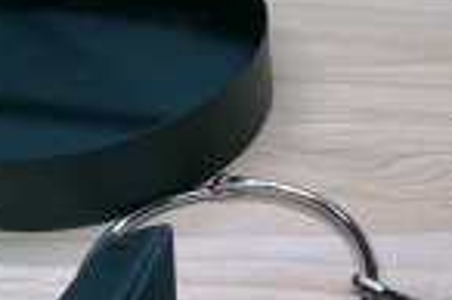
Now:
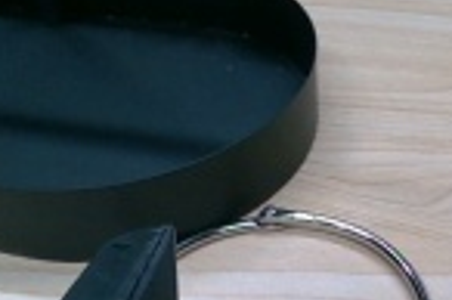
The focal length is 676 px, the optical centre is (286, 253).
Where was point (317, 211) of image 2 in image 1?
[269, 178]
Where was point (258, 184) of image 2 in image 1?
[212, 154]
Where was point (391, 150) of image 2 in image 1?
[343, 120]
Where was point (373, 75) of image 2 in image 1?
[327, 51]
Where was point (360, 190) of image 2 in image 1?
[312, 158]
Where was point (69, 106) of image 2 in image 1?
[32, 87]
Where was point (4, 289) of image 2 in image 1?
out of view
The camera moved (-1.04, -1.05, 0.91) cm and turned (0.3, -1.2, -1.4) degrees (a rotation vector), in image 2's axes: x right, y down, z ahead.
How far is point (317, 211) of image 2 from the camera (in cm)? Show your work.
Same point in image 1: (269, 178)
Lens distortion: small
Without the rotation = (269, 178) rotated by (-0.3, 1.2, 1.4) degrees = (285, 181)
Shift in x = 285 - 317 = -32 px
Pixels from centre = 285 - 286 = -1 px
Depth = (focal length · move right - pixels from centre · move ahead) / shift = (676 · (-1.04) - (-1) · 0.91) / (-32) = (-703.04 - (-0.91)) / (-32) = -702.13 / (-32) = 21.9 cm
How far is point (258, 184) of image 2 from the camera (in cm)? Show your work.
Same point in image 1: (212, 154)
Lens distortion: small
Without the rotation = (212, 154) rotated by (-0.3, 1.2, 1.4) degrees = (229, 156)
Shift in x = 229 - 258 = -29 px
Pixels from centre = 229 - 286 = -57 px
Depth = (focal length · move right - pixels from centre · move ahead) / shift = (676 · (-1.04) - (-57) · 0.91) / (-29) = (-703.04 - (-51.87)) / (-29) = -651.17 / (-29) = 22.5 cm
